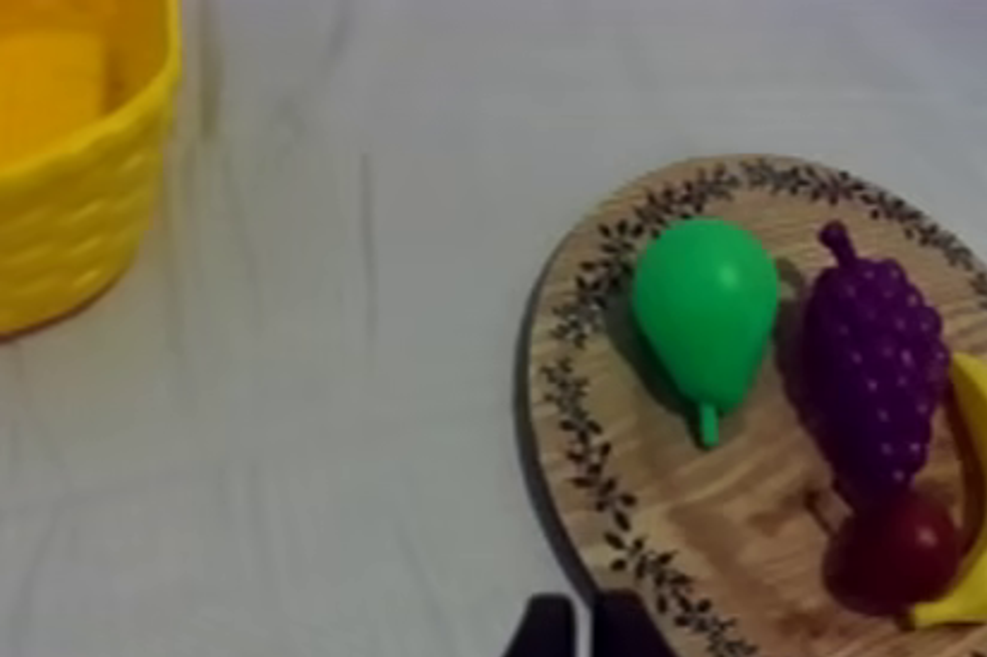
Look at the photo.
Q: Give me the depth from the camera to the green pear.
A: 15.8 in
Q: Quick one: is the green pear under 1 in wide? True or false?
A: false
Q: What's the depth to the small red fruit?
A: 15.3 in
